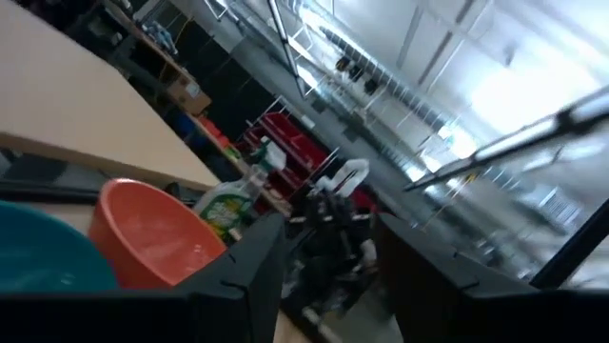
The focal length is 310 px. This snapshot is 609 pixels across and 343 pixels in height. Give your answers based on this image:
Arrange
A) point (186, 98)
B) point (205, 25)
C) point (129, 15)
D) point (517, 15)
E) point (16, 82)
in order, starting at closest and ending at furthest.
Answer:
point (16, 82)
point (517, 15)
point (186, 98)
point (129, 15)
point (205, 25)

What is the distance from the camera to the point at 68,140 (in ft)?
1.686

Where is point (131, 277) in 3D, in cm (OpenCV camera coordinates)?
(-18.4, 10.9, 32.2)

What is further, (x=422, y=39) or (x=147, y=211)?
(x=422, y=39)

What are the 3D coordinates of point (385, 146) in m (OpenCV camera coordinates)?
(1.168, -0.414, 4.543)

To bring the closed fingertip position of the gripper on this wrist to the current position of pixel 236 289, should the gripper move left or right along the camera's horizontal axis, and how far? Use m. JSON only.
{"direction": "left", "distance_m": 0.023}

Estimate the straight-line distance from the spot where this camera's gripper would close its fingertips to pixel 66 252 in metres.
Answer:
0.325

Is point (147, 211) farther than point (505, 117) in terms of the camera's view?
No

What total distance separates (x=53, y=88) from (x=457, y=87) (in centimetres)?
350.1

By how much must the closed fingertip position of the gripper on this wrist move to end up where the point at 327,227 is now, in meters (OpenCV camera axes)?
(0.035, 0.093, 0.548)

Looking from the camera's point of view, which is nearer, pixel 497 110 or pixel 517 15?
pixel 517 15

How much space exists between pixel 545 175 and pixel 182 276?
4000mm

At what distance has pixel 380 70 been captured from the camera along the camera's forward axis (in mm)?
3849

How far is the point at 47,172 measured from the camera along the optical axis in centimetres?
47.5

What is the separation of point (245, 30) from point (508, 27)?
3.623 m

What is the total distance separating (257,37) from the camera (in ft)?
15.556

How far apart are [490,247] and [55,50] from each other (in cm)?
483.7

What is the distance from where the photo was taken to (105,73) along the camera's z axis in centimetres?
106.5

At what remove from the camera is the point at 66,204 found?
0.454m

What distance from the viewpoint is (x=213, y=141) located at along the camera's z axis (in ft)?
9.421

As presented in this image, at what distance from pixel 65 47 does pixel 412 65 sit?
134.01 inches

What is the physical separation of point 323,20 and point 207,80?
5.711 ft

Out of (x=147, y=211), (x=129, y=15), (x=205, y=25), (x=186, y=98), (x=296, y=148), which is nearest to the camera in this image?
(x=147, y=211)

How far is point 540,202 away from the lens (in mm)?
3484

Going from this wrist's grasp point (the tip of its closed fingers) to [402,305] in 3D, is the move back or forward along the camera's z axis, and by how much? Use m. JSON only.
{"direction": "back", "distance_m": 0.027}

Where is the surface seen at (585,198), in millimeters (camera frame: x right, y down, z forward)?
(2867, 249, 3129)

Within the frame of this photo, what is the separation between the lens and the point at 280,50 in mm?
4643
